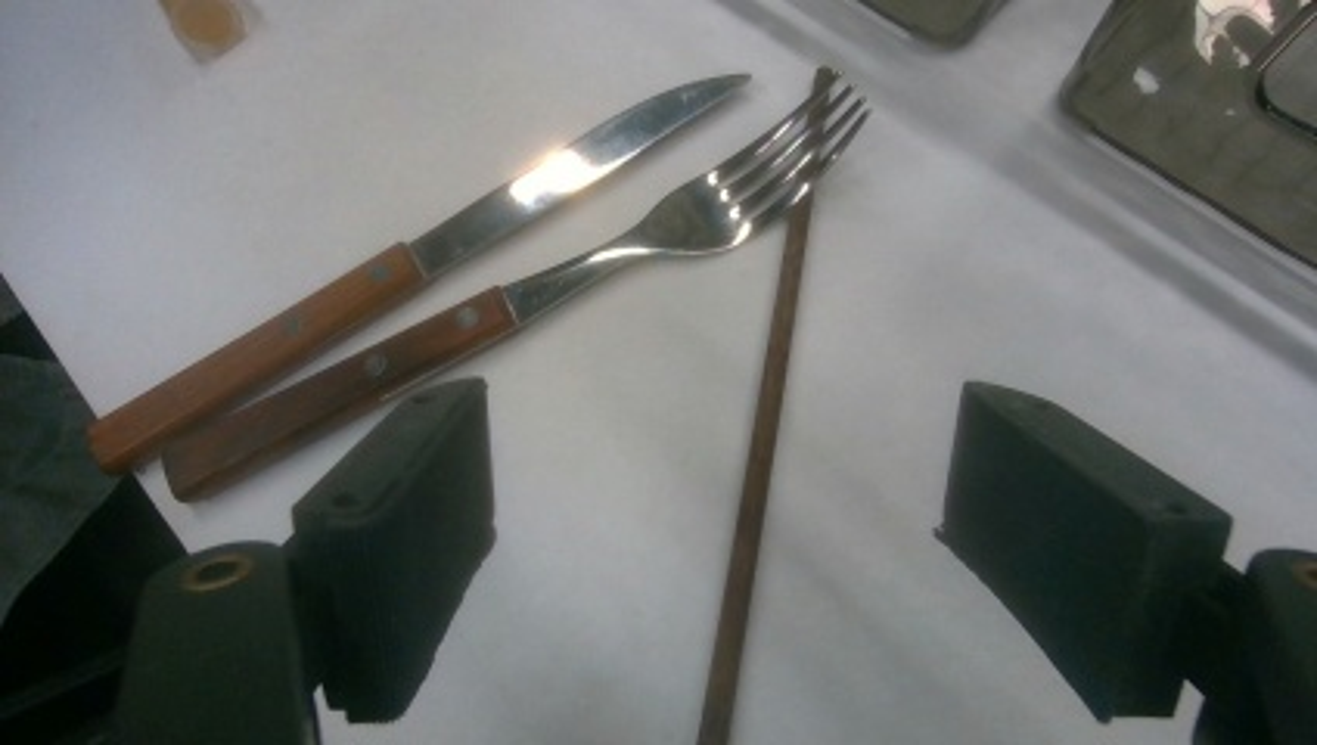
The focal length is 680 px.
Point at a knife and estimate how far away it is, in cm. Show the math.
Pixel: (128, 433)
Endpoints: (93, 456), (734, 75)
Size in pixels = sqrt((734 - 93)**2 + (456 - 75)**2) = 746 px
True size ~ 20.3 cm
Distance from the camera = focal length * true size / size in pixels = 680 * 20.3 / 746 = 18.5 cm
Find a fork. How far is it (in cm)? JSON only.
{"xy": [728, 203], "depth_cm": 18.6}
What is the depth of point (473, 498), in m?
0.09
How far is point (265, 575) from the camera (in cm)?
6.3
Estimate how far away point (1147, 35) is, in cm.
15.0
